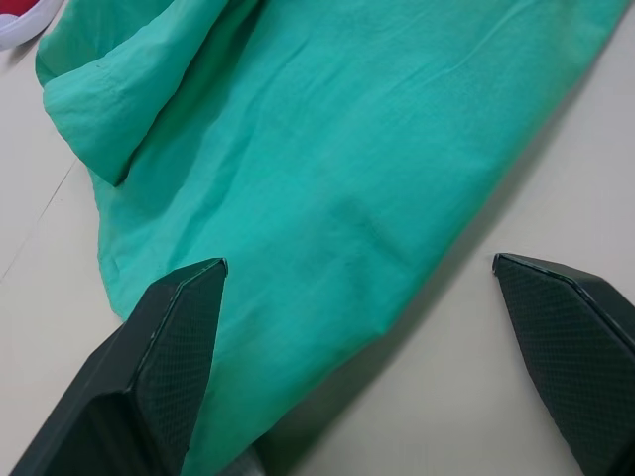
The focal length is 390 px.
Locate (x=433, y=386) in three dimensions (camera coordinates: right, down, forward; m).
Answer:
(0.030, 0.038, 0.100)

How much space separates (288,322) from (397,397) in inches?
1.41

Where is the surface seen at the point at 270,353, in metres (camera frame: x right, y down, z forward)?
(-0.012, 0.029, 0.097)

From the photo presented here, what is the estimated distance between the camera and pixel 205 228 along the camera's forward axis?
147 millimetres

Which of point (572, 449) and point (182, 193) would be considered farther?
point (182, 193)

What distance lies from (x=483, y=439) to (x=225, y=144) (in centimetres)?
13.3

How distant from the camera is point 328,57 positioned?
0.14 meters

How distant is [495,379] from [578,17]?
0.328 ft

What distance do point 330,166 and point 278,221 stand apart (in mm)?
22

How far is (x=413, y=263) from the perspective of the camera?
9.1 centimetres

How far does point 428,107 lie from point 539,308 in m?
0.06

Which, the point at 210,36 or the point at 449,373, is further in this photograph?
the point at 210,36

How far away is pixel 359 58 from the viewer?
12.8 centimetres

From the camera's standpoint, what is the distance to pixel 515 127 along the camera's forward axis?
9.1 cm

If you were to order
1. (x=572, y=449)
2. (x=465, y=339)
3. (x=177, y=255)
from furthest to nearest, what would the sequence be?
(x=177, y=255) → (x=465, y=339) → (x=572, y=449)

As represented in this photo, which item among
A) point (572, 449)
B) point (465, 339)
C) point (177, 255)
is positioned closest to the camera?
point (572, 449)

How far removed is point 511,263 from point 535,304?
0.01m

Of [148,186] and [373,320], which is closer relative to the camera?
[373,320]

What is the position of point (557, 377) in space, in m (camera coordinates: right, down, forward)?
(0.048, 0.028, 0.076)

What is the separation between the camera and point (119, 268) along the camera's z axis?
16.9cm

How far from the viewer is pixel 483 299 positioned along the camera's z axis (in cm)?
10.1

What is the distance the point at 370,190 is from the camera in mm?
100

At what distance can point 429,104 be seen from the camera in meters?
0.10
